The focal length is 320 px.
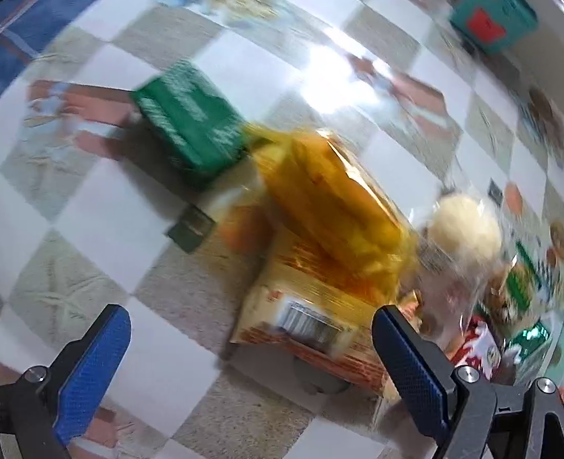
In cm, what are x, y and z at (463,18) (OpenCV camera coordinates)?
(21.0, -22.9, 25.2)

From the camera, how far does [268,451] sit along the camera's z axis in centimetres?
16.4

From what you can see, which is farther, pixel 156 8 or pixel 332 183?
pixel 156 8

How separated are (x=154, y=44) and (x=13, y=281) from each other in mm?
191

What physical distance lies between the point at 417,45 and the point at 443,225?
0.181 metres

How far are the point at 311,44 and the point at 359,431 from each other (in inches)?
11.12

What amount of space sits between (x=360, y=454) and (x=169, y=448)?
12.8 cm

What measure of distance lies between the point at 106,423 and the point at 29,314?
82 millimetres

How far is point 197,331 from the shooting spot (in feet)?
0.552

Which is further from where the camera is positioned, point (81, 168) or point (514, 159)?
point (514, 159)

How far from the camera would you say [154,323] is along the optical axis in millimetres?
163

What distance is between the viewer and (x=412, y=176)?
8.47 inches

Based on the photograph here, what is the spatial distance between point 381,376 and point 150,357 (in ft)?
0.432

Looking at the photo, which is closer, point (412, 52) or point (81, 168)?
point (81, 168)

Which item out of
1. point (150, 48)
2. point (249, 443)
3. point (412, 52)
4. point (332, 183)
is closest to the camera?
point (332, 183)

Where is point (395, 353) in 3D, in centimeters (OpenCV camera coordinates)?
(4.0, 4.2, 9.9)

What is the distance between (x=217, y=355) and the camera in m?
0.169

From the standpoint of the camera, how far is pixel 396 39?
23.9cm

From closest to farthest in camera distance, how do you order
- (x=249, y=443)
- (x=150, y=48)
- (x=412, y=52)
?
(x=249, y=443) < (x=150, y=48) < (x=412, y=52)

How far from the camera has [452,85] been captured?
245 millimetres

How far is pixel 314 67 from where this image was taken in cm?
21.2

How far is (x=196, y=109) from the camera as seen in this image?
6.35 inches

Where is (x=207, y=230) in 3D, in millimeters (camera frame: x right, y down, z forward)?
(-42, 1, 178)
